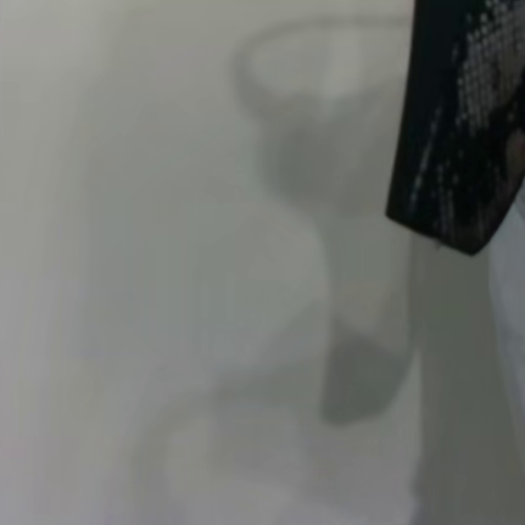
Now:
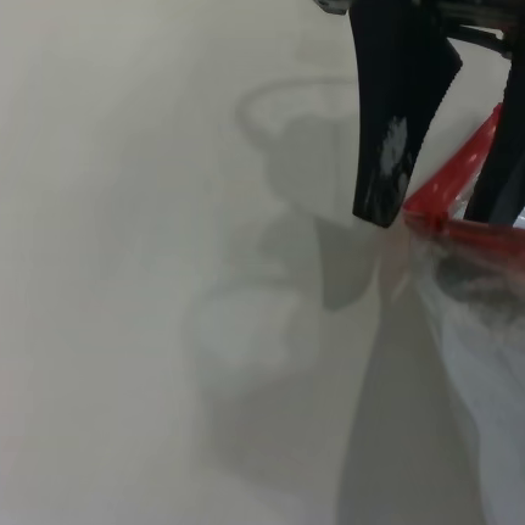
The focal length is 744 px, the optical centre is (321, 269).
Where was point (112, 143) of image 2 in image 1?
[88, 38]
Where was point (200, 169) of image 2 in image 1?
[200, 68]
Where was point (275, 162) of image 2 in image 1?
[297, 54]
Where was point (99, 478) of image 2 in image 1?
[72, 479]
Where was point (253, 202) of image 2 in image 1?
[269, 108]
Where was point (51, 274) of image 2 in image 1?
[12, 212]
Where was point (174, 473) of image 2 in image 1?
[169, 471]
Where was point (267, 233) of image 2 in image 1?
[287, 148]
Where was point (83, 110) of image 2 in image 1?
out of view
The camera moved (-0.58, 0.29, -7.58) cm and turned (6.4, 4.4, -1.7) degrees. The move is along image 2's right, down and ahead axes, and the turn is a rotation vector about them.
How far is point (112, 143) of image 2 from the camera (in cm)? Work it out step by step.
Same point in image 1: (88, 38)
Lens distortion: small
Without the rotation = (88, 38) rotated by (-6.4, -4.4, 1.7) degrees = (37, 114)
Shift in x = 37 - 112 = -75 px
Pixels from centre = 37 - 321 = -284 px
Depth = (focal length * move right - pixels from centre * move ahead) / shift = (744 * (-0.58) - (-284) * (-7.58)) / (-75) = (-431.52 - 2152.72) / (-75) = -2584.24 / (-75) = 34.5 cm
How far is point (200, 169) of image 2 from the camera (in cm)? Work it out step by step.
Same point in image 1: (200, 68)
Lens distortion: small
Without the rotation = (200, 68) rotated by (-6.4, -4.4, 1.7) degrees = (149, 148)
Shift in x = 149 - 200 = -51 px
Pixels from centre = 149 - 321 = -172 px
Depth = (focal length * move right - pixels from centre * move ahead) / shift = (744 * (-0.58) - (-172) * (-7.58)) / (-51) = (-431.52 - 1303.76) / (-51) = -1735.28 / (-51) = 34.0 cm
